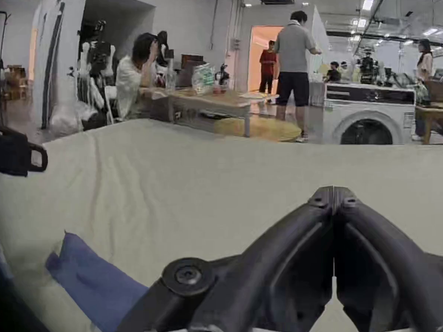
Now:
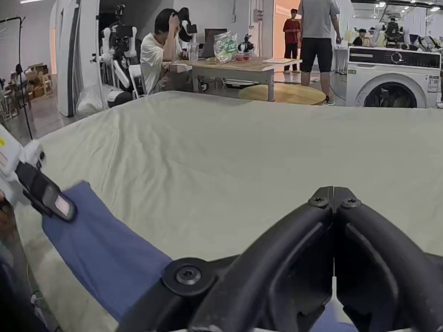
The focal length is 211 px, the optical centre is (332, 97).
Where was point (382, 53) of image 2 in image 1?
[359, 91]
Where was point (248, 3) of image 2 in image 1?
[226, 32]
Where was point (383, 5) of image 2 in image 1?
[358, 38]
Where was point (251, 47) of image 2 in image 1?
[226, 76]
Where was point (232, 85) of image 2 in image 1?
[207, 115]
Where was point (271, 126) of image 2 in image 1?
[250, 164]
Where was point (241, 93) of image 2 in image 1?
[217, 126]
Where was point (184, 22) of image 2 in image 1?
[162, 47]
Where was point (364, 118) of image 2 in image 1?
[342, 156]
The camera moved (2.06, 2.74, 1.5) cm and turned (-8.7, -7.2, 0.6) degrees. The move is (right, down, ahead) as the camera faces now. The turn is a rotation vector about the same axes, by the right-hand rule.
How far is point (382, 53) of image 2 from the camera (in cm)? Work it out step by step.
Match in image 1: (359, 91)
Lens distortion: small
With the camera's turn undone = (359, 91) rotated by (8.7, 7.2, -0.6) degrees = (387, 58)
Shift in x = 387 - 382 = 5 px, too small to triangulate
Estimated depth: about 123.2 cm
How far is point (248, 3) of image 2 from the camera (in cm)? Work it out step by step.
Match in image 1: (226, 32)
Lens distortion: too large to triangulate
Estimated depth: about 548.4 cm
